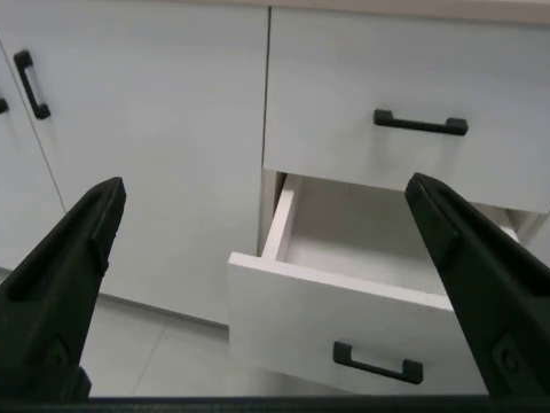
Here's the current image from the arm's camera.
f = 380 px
1. Estimate depth: the point at (363,131). Give it in cm.
Its depth is about 48.9 cm.
2. Could you check which is nearer to the camera, the point at (524,53) or the point at (218,118)?
The closer one is the point at (524,53).
3. How far is the point at (291,119) from me, looking through this camera? Give it in cm.
It's roughly 49.7 cm from the lens.
4. What's the camera depth reading for the point at (368,111)? Give it in cm.
About 47.4 cm from the camera.
5. Need to know if the point at (386,334) is further from the camera than the point at (213,117).
No
